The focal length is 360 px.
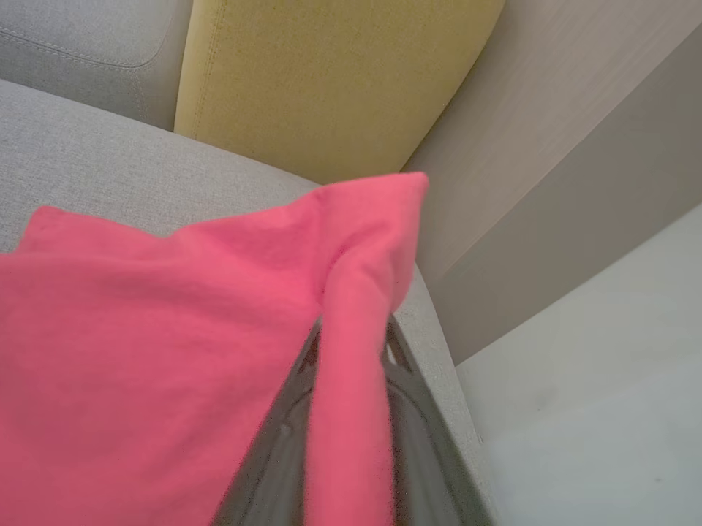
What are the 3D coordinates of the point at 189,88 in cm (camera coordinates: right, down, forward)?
(-18.8, -20.3, 43.0)

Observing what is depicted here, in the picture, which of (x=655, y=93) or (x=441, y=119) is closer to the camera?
(x=655, y=93)

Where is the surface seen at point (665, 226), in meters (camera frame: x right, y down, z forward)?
(0.291, -0.034, 0.329)

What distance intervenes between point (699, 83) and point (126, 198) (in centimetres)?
44.5

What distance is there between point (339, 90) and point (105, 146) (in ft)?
0.81

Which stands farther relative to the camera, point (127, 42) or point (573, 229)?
point (127, 42)

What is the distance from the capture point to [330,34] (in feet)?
1.25

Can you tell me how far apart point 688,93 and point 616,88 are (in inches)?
2.01

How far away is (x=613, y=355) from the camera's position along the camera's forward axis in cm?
34.2

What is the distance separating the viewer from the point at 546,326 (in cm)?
40.5

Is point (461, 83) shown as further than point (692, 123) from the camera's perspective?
Yes

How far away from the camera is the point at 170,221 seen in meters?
0.27

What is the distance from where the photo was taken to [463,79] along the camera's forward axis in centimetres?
45.4

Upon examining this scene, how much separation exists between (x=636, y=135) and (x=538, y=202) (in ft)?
0.31

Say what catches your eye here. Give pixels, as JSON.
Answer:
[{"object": "red garment", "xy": [100, 350]}]

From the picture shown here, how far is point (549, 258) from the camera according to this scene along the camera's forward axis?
394mm

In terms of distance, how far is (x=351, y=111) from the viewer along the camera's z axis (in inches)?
17.40

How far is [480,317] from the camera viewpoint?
17.45 inches
